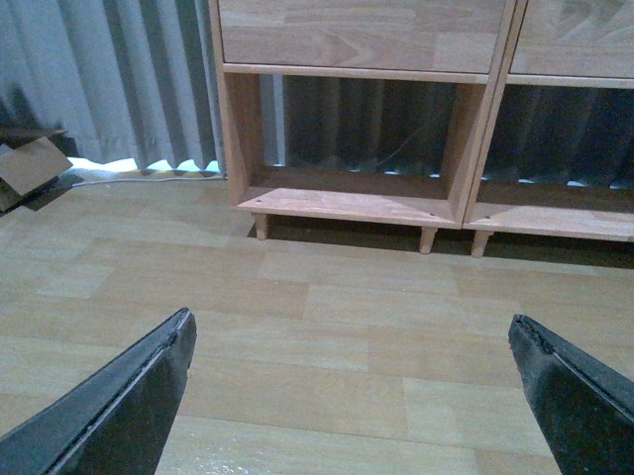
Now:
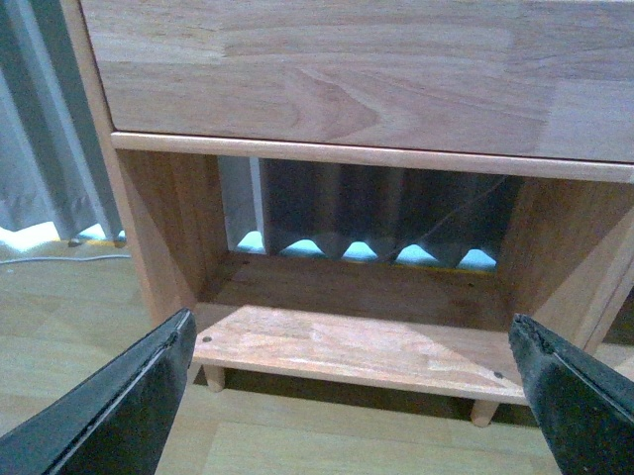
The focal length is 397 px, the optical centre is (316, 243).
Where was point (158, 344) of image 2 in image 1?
on the gripper
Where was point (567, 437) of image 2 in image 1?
on the gripper
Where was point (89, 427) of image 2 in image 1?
on the gripper
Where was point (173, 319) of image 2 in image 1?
on the gripper
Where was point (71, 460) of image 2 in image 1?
on the gripper
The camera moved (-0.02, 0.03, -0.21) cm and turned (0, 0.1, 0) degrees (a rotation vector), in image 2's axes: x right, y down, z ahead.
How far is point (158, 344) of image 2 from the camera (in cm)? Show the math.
In image 1: it moves with the camera, so can't triangulate
Depth by eye ≈ 8.3 cm
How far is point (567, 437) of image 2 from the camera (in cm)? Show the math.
In image 1: it moves with the camera, so can't triangulate
Depth by eye ≈ 8.2 cm
